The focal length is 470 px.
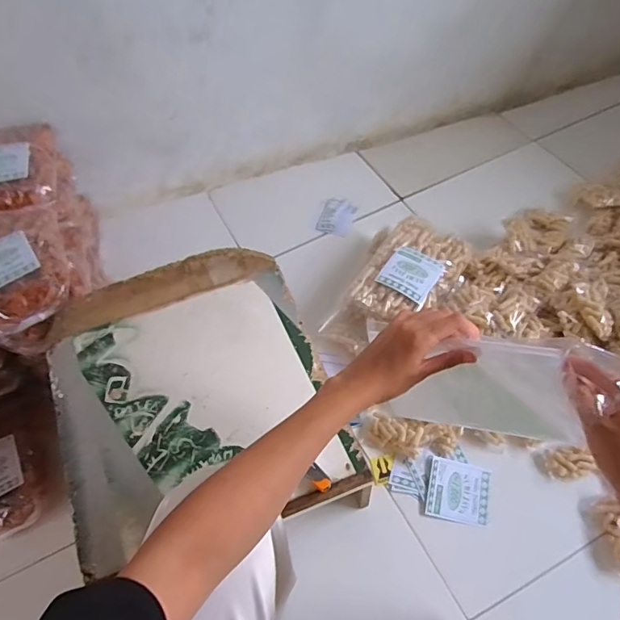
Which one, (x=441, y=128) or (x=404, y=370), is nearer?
(x=404, y=370)

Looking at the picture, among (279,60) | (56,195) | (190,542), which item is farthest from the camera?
(279,60)

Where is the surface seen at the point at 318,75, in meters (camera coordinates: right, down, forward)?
(0.021, -0.517, 1.134)

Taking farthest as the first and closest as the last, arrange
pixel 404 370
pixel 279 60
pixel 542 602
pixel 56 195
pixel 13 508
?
pixel 279 60 → pixel 56 195 → pixel 13 508 → pixel 542 602 → pixel 404 370

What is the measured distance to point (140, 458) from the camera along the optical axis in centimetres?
64.1

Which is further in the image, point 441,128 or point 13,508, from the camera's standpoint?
point 441,128

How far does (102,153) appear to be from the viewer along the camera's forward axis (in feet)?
3.696

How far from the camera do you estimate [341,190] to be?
4.292ft

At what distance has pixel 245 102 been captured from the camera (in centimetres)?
110.6

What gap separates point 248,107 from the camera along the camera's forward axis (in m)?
1.117

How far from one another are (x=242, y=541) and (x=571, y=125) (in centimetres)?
140.8

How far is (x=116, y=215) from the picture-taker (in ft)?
3.892

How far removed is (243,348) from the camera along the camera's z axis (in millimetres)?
720

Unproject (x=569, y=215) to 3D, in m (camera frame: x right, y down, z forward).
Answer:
(0.566, -0.198, 1.039)

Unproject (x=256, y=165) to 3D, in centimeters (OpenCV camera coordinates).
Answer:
(-13.1, -34.5, 121.6)

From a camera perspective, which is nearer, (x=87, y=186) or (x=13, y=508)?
(x=13, y=508)

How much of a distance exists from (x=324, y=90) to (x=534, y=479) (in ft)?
3.115

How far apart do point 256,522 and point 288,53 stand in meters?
1.017

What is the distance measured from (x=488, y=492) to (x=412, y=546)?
15.4cm

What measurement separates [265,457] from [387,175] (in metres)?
1.083

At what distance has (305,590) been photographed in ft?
2.148

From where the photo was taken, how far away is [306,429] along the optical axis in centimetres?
38.1
